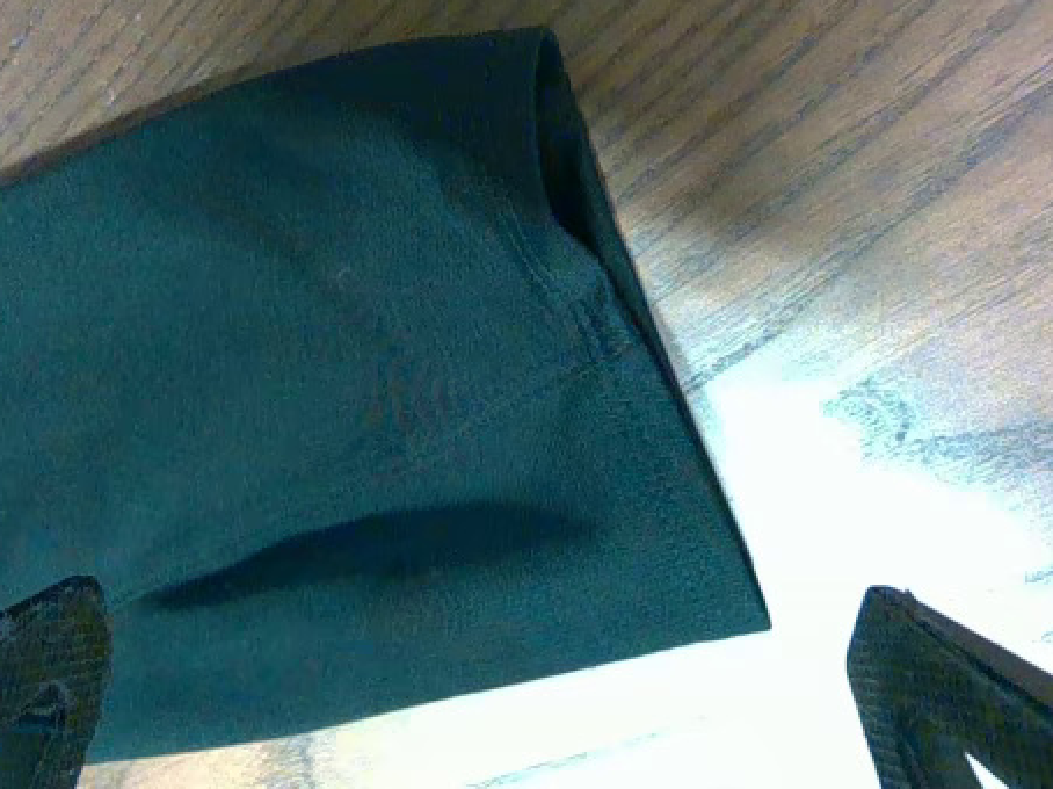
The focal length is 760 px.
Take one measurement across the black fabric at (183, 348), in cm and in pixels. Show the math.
True span ≈ 14.3 cm
Edge pixels: (135, 130), (268, 735)
Span in pixels = sqrt((268 - 135)^2 + (735 - 130)^2) = 619 px
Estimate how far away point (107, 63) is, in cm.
14.3
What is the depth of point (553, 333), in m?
0.142
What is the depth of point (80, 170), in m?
0.151
